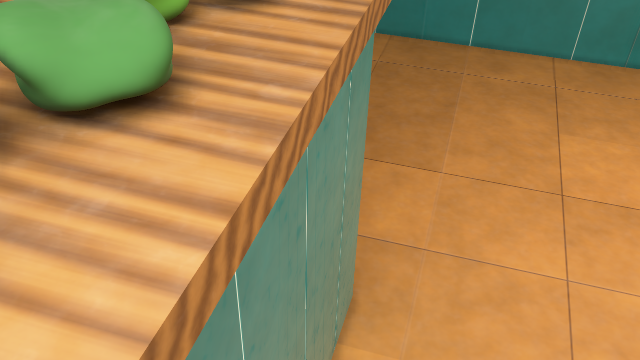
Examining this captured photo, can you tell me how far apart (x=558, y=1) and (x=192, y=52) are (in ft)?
9.905

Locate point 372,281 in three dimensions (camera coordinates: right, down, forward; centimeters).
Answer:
(18.1, 35.1, 197.8)

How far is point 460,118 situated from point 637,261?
3.561 feet

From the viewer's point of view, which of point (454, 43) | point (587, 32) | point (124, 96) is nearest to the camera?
point (124, 96)

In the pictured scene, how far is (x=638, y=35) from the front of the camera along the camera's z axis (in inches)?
127.96

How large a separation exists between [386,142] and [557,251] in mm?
909

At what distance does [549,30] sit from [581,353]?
2216 mm

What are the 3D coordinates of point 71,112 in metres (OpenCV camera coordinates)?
(-0.293, -0.080, 0.675)

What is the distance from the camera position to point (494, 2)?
3.374 metres

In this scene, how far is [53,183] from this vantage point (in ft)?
1.859

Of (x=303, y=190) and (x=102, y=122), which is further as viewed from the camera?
(x=303, y=190)

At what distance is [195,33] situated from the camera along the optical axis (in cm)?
86.6

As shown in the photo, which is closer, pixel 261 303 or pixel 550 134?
pixel 261 303

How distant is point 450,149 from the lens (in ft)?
8.663

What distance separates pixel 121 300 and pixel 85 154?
219 millimetres

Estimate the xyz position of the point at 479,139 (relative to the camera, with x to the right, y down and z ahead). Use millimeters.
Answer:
(756, -192, 2714)

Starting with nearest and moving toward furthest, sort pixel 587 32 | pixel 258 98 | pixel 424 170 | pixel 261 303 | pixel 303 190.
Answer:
1. pixel 258 98
2. pixel 261 303
3. pixel 303 190
4. pixel 424 170
5. pixel 587 32

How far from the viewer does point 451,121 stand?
283.9cm

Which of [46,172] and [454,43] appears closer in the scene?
[46,172]

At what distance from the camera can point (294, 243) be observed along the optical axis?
0.998 metres

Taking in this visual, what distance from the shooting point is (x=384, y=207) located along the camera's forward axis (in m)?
2.297

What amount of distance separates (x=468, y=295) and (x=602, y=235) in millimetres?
658

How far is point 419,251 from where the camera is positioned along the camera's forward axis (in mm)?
2101
